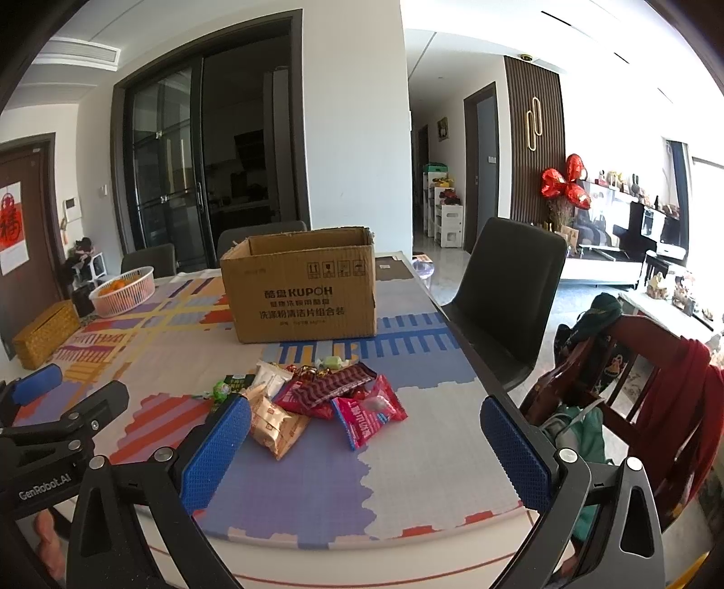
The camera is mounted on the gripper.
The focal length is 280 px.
Prompt: Compared with pixel <161, 136>, is pixel <467, 171> farther from the camera? (yes/no)
Response: Yes.

Prompt: Camera distance of pixel <499, 227>? Round it.
Response: Roughly 0.8 m.

Prompt: Estimate the distance between the camera and pixel <416, 117>. Round it.
Response: Roughly 4.1 m.

Prompt: am i right that pixel <531, 122> is further from camera than pixel <596, 239>
(yes/no)
Response: No.

Prompt: Checking: how far is pixel <432, 420> from my camera right now? Round it.
Response: Roughly 0.3 m.

Prompt: distance between pixel <161, 136> and pixel <596, 239>? Round it.
Response: Roughly 4.4 m.

Prompt: how far is it pixel <467, 171> to pixel <432, 420>
Round it.
Response: Roughly 3.7 m.

